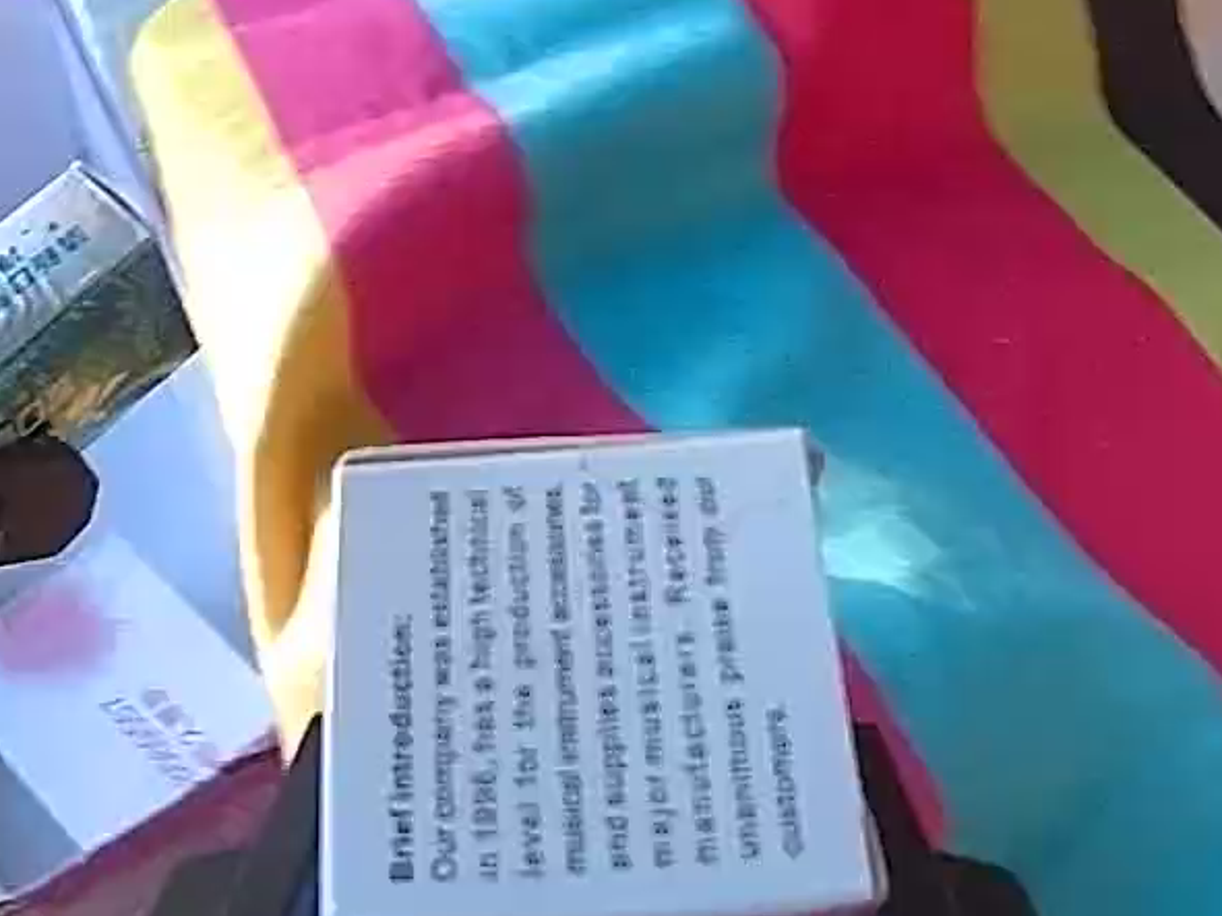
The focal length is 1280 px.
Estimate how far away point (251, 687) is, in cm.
31.1
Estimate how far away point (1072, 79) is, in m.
0.310
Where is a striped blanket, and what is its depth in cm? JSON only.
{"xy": [1098, 414], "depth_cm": 24.8}
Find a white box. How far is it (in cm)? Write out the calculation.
Position in the image: (592, 704)
Endpoints: (325, 696), (841, 677)
Size in the image = sqrt((841 - 325)^2 + (696 - 677)^2) = 516 px
Real size: about 4.1 cm
Depth = focal length * real size / size in the image = 1280 * 4.1 / 516 = 10.2 cm
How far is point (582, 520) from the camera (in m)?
0.106
